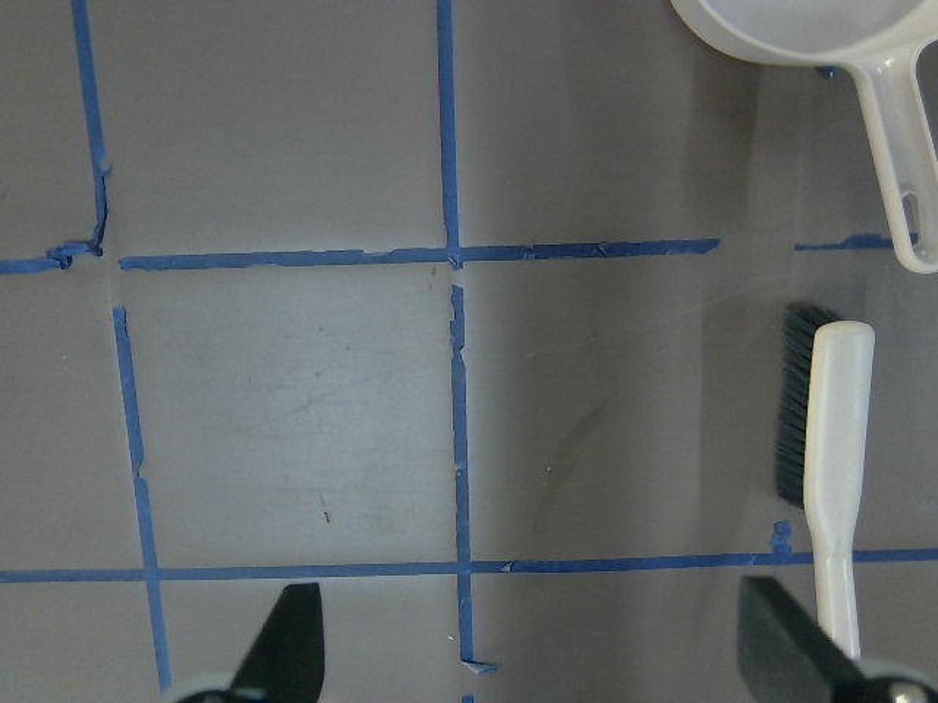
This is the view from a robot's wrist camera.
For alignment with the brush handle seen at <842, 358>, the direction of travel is right.
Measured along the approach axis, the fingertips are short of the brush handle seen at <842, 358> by eleven inches.
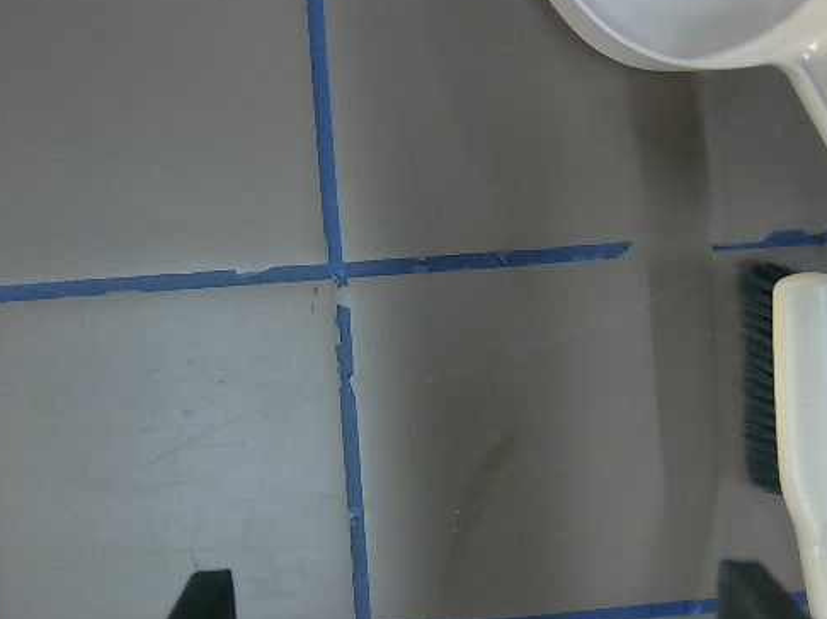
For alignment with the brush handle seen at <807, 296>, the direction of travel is right.
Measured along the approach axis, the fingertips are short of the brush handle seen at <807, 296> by twelve inches.
